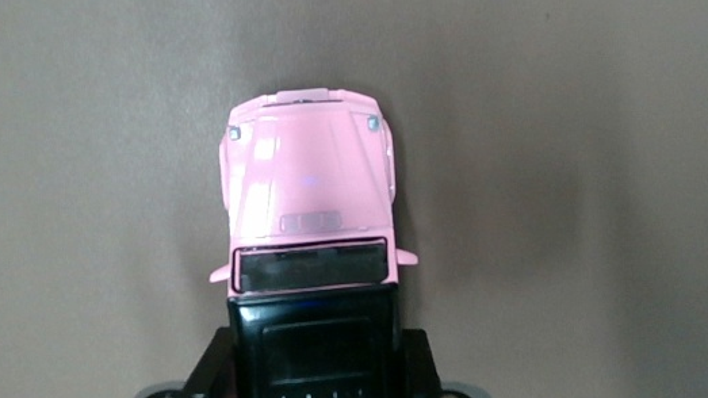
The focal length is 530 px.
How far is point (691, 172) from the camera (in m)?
0.187
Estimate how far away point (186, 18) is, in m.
0.176
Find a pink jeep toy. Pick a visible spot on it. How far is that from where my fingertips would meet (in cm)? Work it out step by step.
Where the fingertips would meet: at (320, 354), depth ≈ 16.4 cm
Pink jeep toy: at (305, 153), depth ≈ 14.6 cm
Ahead = object depth − fingertip depth = 14.6 − 16.4 = -1.8 cm
Right of the fingertips ≈ -0.3 cm
Down from the fingertips ≈ -6.3 cm
Total distance = √(ahead² + right² + down²) = √((-1.8)² + (-0.3)² + (-6.3)²) = 6.6 cm
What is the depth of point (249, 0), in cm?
17.6
